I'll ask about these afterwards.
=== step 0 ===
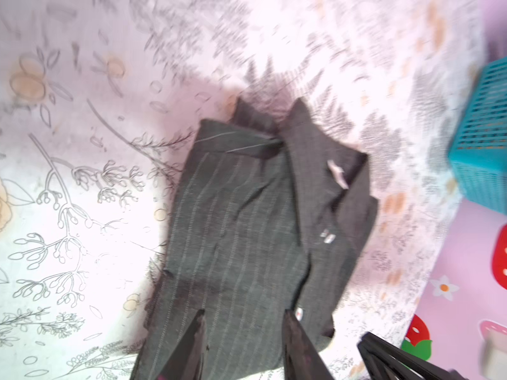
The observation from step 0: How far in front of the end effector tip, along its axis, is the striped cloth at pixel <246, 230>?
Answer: That'd be 0.076 metres.
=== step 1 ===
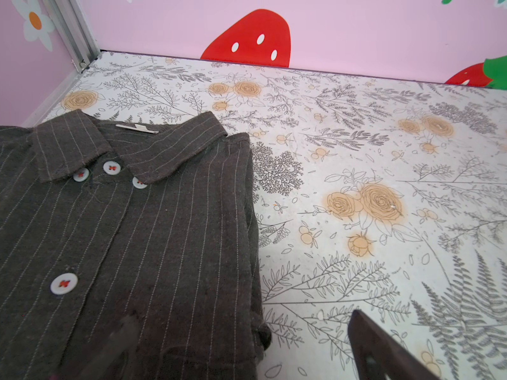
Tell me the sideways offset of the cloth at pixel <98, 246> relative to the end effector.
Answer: Best guess: 0.091 metres to the left.
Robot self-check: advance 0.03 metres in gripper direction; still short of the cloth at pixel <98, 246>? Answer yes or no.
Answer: yes
